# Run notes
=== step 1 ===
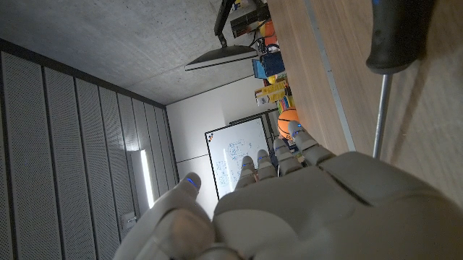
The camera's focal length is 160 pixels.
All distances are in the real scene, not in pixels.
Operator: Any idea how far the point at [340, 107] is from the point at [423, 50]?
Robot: Approx. 0.130 m
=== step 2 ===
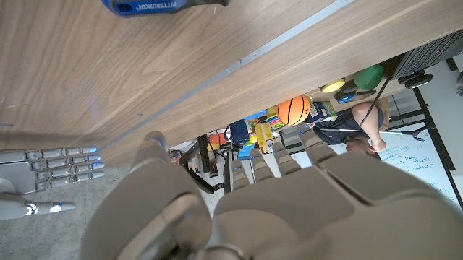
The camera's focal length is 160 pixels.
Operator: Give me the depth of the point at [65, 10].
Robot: Approx. 0.153 m
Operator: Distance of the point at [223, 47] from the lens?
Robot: Approx. 0.239 m
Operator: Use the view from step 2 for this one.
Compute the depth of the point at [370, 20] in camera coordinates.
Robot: Approx. 0.249 m
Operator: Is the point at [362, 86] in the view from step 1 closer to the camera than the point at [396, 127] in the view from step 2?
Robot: Yes
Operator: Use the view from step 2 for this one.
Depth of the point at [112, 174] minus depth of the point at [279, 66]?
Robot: Approx. 0.591 m
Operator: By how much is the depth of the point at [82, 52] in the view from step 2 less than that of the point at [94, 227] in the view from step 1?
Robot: 1.038 m
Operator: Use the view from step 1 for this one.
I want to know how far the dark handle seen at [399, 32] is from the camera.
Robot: Approx. 0.104 m
